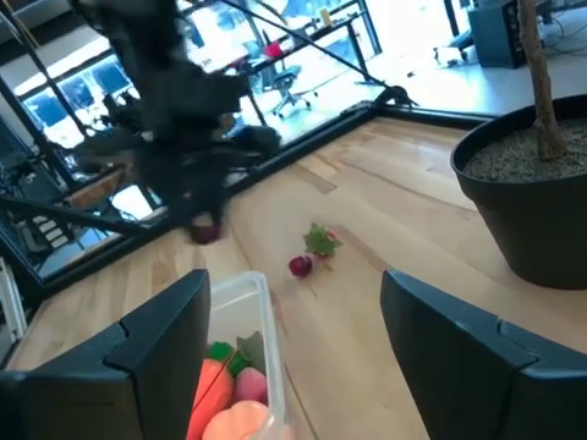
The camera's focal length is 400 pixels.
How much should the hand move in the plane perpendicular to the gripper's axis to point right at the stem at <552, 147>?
Jog 6.8 inches right and 0.4 inches up.
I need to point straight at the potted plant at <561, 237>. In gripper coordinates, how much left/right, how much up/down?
You'd move 6.6 inches right and 1.5 inches down.
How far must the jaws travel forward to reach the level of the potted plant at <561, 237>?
About 5.0 inches.
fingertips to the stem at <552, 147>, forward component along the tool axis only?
Roughly 6.3 inches.
